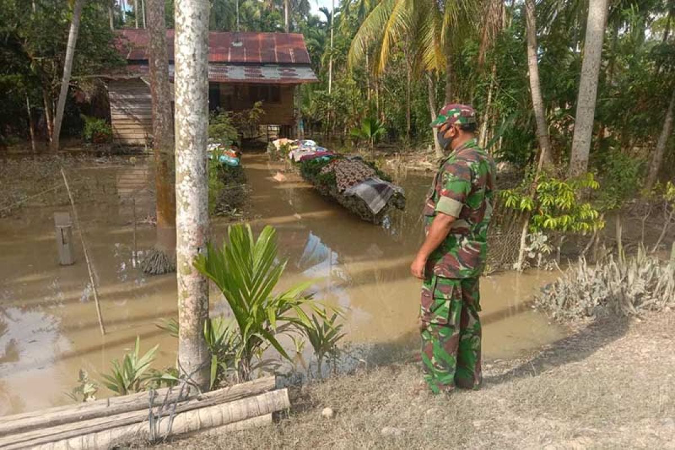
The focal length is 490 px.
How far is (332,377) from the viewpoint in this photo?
3.45 m

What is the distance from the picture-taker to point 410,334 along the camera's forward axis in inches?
194

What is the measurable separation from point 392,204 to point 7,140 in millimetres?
13560

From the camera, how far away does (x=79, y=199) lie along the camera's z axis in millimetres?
9797

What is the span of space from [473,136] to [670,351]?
94.8 inches

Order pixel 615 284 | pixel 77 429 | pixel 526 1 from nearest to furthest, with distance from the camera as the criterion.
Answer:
pixel 77 429, pixel 615 284, pixel 526 1

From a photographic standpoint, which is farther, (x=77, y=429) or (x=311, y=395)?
(x=311, y=395)

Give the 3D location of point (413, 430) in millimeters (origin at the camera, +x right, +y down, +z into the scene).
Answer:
(419, 1131, 2691)

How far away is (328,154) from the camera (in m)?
11.3

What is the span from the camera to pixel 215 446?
255 cm

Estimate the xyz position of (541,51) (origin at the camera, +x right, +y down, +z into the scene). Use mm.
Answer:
(4168, -3537, 9969)

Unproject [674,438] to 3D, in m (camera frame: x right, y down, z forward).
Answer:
(1.75, 1.10, 2.53)

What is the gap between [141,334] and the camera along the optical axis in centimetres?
483

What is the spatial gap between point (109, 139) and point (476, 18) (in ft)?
42.0

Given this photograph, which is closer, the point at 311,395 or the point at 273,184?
the point at 311,395

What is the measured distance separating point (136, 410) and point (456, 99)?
13.2m

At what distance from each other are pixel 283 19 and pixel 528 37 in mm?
31984

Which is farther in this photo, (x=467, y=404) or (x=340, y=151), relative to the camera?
(x=340, y=151)

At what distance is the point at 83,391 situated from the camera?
3.27 meters

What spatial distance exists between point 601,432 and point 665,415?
0.45m

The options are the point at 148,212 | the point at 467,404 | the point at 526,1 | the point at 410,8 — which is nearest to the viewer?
the point at 467,404

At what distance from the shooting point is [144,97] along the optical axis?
16.8 metres

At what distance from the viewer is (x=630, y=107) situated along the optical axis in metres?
8.35
